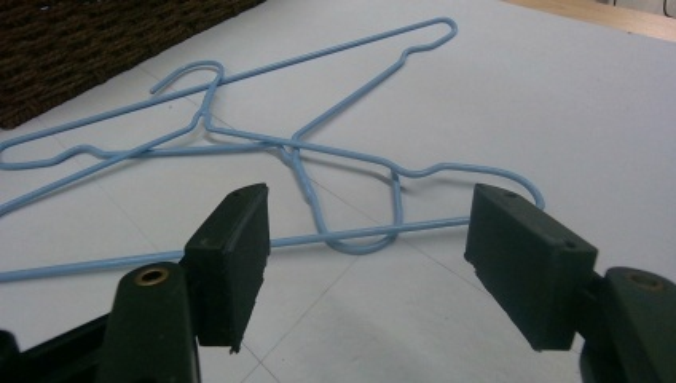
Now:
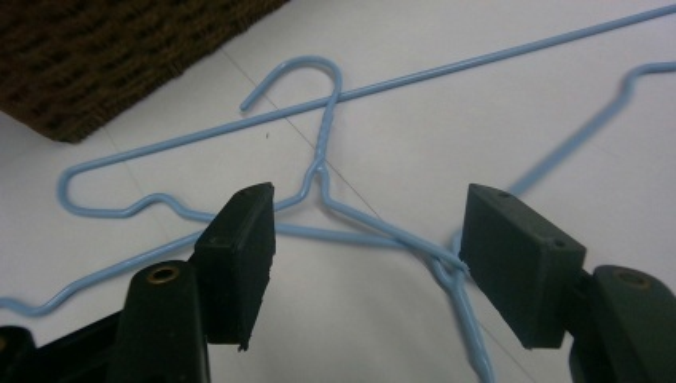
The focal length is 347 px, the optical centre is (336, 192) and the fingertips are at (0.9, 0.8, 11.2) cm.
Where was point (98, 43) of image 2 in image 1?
[37, 49]
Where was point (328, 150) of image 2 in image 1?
[213, 108]
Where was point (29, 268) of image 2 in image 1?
out of view
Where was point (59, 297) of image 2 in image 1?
out of view
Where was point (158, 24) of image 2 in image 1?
[86, 41]
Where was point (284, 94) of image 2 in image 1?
[183, 84]
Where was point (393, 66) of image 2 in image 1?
[259, 63]
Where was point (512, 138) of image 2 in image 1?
[334, 87]
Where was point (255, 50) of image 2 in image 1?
[164, 64]
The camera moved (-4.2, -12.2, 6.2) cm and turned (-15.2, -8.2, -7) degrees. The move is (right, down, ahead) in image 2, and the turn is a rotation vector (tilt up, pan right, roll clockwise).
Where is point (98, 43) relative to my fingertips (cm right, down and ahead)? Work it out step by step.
Same point in image 1: (37, 49)
Lens distortion: small
Corrected for the turn = (37, 49) rotated by (15.2, 8.2, 7) degrees = (100, -88)
Shift in y = -88 - 43 = -131 px
Pixels from centre = -88 - 192 = -280 px
Depth = (focal length * move down - pixels from centre * move ahead) / shift = (347 * (-12.2) - (-280) * 6.2) / (-131) = (-4233.4 - (-1736)) / (-131) = -2497.4 / (-131) = 19.1 cm
Right of the camera: about -13.3 cm
Down from the camera: about -8.2 cm
Offset = (right, down, depth) - fingertips = (-13.3, -8.2, 19.1) - (0.9, 0.8, 11.2) = (-14.2, -9.0, 7.9) cm
Between the fingers? no
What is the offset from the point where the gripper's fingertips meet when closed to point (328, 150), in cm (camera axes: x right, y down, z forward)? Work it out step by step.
Same point in image 1: (213, 108)
Lens distortion: small
Corrected for the turn = (213, 108) rotated by (15.2, 8.2, 7) degrees = (274, -6)
Shift in y = -6 - 150 = -156 px
Pixels from centre = -6 - 192 = -198 px
Depth = (focal length * move down - pixels from centre * move ahead) / shift = (347 * (-12.2) - (-198) * 6.2) / (-156) = (-4233.4 - (-1227.6)) / (-156) = -3005.8 / (-156) = 19.3 cm
Right of the camera = (x - centre x) * depth / focal length = (328 - 336) * 19.3 / 347 = -0.4 cm
Down from the camera = (y - centre y) * depth / focal length = (150 - 192) * 19.3 / 347 = -2.3 cm
Offset = (right, down, depth) - fingertips = (-0.4, -2.3, 19.3) - (0.9, 0.8, 11.2) = (-1.3, -3.1, 8.1) cm
Between the fingers? no
